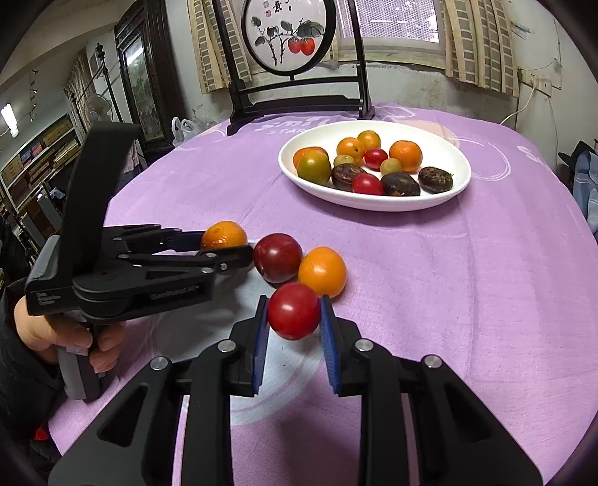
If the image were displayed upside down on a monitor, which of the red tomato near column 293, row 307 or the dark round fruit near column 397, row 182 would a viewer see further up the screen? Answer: the red tomato
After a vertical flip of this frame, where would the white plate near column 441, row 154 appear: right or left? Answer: right
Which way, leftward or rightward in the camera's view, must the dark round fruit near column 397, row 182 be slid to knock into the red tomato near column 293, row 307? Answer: leftward
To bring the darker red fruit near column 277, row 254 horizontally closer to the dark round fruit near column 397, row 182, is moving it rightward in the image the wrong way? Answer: no
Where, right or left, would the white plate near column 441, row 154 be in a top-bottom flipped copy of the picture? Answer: right
